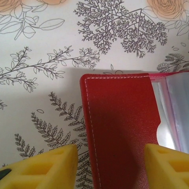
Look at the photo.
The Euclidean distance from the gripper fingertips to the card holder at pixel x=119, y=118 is 0.9 in.
